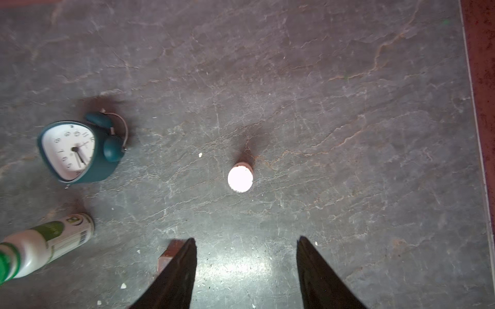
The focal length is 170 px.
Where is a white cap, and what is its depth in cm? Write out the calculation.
Location: (239, 178)
Edge pixels: (231, 188), (250, 168)
Size in pixels = √((250 - 231)² + (188 - 168)²) = 28 px
Physical size ≈ 3.3 cm
Distance = focal length · physical size / size in pixels = 170 · 3.3 / 28 = 20.0 cm
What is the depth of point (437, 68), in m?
0.284
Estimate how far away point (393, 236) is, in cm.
28.0
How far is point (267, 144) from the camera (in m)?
0.289
